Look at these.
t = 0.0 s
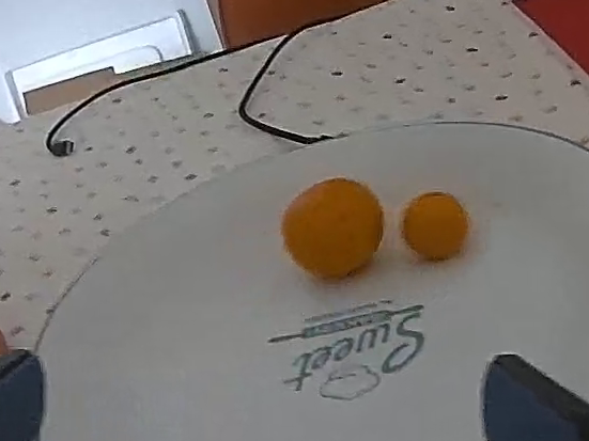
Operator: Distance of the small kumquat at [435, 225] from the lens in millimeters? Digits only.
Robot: 292
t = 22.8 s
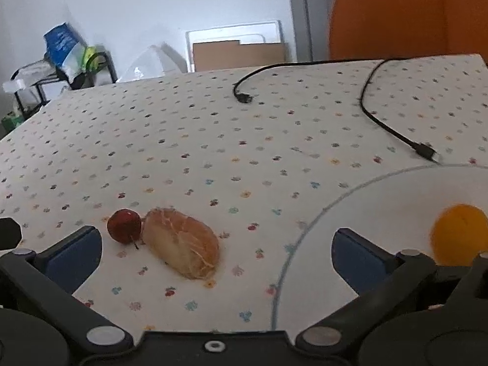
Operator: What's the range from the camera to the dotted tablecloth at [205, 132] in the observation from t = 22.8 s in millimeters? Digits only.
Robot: 401
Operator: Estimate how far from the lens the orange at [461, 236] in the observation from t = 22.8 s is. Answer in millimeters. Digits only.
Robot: 169
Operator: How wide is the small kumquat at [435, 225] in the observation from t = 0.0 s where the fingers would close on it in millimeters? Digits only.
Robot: 26
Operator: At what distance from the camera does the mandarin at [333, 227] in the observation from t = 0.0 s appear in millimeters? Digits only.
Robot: 297
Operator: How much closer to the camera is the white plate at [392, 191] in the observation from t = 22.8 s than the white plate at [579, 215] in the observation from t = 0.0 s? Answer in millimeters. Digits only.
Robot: 44
